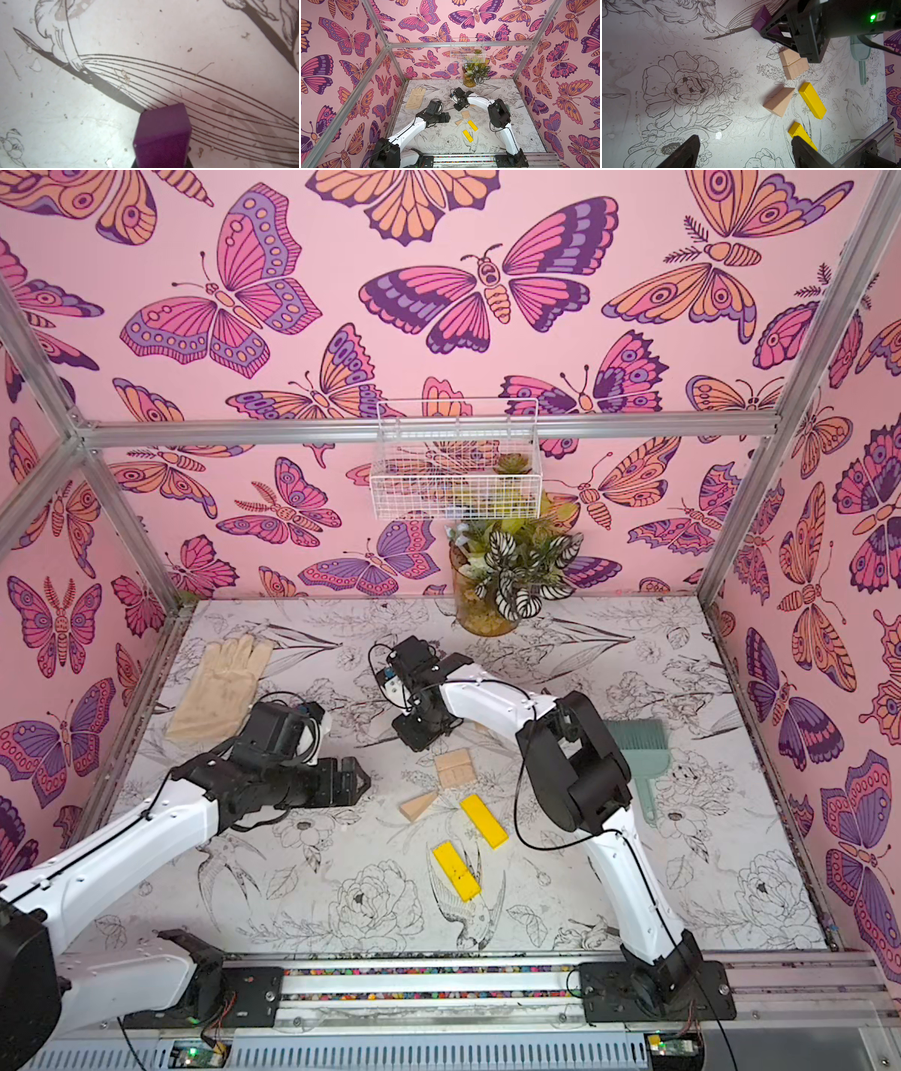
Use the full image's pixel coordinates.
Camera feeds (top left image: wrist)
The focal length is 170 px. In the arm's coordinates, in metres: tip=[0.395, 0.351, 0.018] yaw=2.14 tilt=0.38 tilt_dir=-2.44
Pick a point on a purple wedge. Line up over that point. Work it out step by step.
Purple wedge: pixel (162, 141)
Going straight down, the gripper lands at: (162, 160)
Gap right in the image: about 0.001 m
Gap up in the image: about 0.023 m
Image right, in the arm's axes = (cos(yaw), sin(yaw)) = (cos(2.14), sin(2.14)) = (-0.539, 0.842)
Image up, in the arm's axes = (-sin(yaw), cos(yaw)) = (-0.842, -0.539)
Move = gap right * image right + gap up * image up = 0.001 * (-0.539, 0.842) + 0.023 * (-0.842, -0.539) = (-0.020, -0.012) m
New position = tip + move = (0.395, 0.351) + (-0.020, -0.012) = (0.375, 0.339) m
Length of the move = sqrt((-0.020)^2 + (-0.012)^2) = 0.023 m
Already lined up (within 0.02 m)? 0.023 >= 0.02, so no
